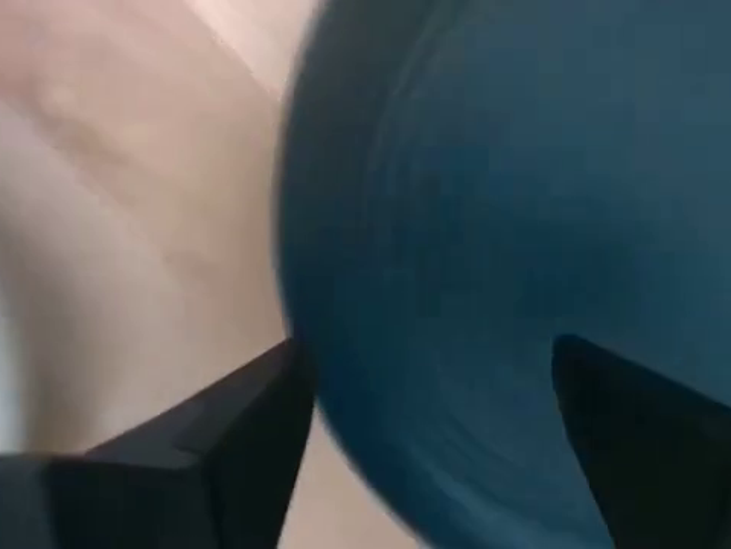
[request] Find the depth of the surface at (573, 84).
a: 0.251 m
b: 0.052 m
c: 0.114 m
[reply] c
[request] Compute the depth of the surface at (78, 380) in camera coordinates.
a: 0.134 m
b: 0.062 m
c: 0.290 m
d: 0.029 m
[reply] a
[request] Measured from the camera, is the surface at (408, 23) farther than the surface at (25, 426)?
a: Yes
b: No
[reply] b
[request] Distance, the surface at (25, 426) to the surface at (573, 84)?
a: 0.607 m
b: 0.315 m
c: 0.163 m
d: 1.173 m
[reply] c
[request] The surface at (532, 443) is how far from the camera?
a: 0.066 m
b: 0.132 m
[reply] b
[request] What depth would a depth sensor at the camera report for the surface at (47, 237)?
a: 0.064 m
b: 0.127 m
[reply] b
